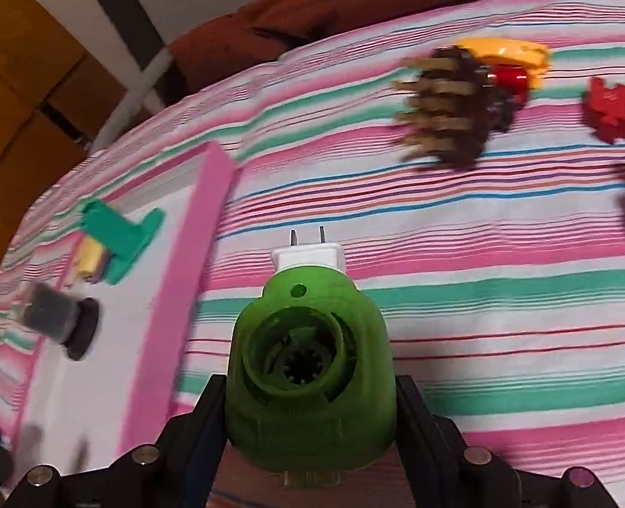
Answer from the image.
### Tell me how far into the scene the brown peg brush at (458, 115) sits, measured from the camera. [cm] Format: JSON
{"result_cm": 15.2}

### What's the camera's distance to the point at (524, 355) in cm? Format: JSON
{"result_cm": 11.9}

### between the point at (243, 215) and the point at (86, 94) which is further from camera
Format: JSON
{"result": "point at (86, 94)"}

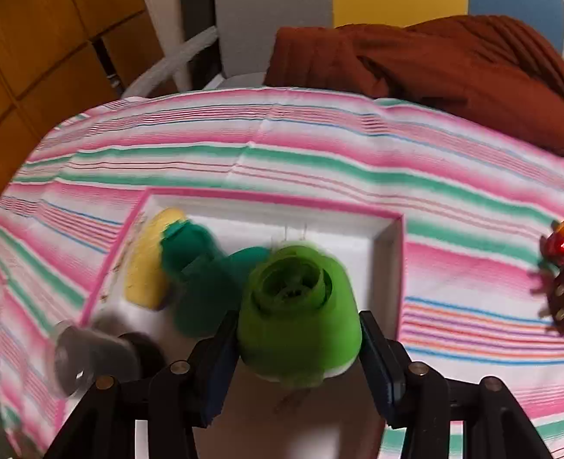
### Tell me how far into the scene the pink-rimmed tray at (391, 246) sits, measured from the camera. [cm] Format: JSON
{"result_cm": 14.3}

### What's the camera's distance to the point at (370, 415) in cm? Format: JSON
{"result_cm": 10.2}

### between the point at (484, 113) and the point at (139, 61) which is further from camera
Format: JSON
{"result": "point at (139, 61)"}

